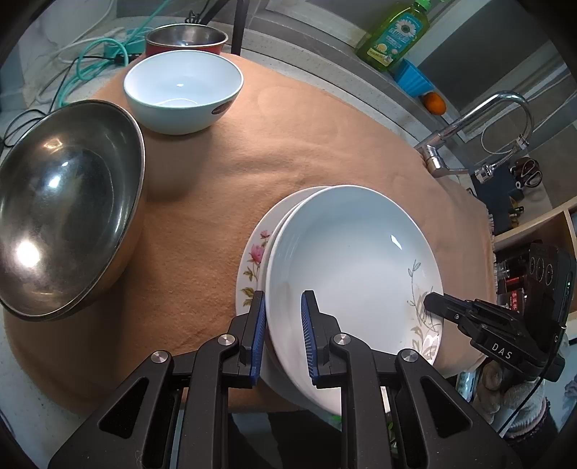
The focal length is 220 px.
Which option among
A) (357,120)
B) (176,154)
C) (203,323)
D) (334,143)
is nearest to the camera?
(203,323)

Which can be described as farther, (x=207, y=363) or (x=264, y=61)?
(x=264, y=61)

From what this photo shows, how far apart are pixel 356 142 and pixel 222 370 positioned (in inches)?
12.51

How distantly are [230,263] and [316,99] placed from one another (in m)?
0.280

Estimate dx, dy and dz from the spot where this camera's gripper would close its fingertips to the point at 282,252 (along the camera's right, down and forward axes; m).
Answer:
(-0.001, -0.025, 0.007)

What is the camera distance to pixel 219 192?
0.595ft

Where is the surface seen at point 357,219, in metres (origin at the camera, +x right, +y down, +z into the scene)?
(0.064, -0.016, 0.186)

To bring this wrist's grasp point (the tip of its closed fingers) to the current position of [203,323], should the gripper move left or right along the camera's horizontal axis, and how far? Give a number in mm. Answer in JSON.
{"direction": "left", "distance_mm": 59}

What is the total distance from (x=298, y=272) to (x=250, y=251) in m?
0.036

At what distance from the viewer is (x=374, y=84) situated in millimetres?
393

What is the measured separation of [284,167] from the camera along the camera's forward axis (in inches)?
8.55

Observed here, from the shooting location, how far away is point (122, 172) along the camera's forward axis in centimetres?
11.8

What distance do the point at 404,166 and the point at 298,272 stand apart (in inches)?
12.13

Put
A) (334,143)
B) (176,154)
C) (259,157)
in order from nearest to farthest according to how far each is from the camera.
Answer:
(176,154) → (259,157) → (334,143)

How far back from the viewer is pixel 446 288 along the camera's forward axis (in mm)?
282

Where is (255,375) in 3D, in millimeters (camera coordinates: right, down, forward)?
(-10, 48, 65)

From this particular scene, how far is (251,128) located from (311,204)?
0.418 ft

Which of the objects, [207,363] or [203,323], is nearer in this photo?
[207,363]

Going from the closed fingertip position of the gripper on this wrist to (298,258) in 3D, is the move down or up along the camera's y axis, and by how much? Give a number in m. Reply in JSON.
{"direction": "up", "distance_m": 0.020}

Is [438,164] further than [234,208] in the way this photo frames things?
Yes

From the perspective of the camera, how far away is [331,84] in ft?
1.339

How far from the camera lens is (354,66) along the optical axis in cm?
36.3

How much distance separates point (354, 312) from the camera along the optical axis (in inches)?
6.63

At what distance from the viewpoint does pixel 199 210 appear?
17.0 cm

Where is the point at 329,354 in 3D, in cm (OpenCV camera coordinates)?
(1.7, 4.3, 7.2)

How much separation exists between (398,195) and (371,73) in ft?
1.060

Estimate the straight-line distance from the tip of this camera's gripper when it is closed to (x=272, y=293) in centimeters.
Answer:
1.2
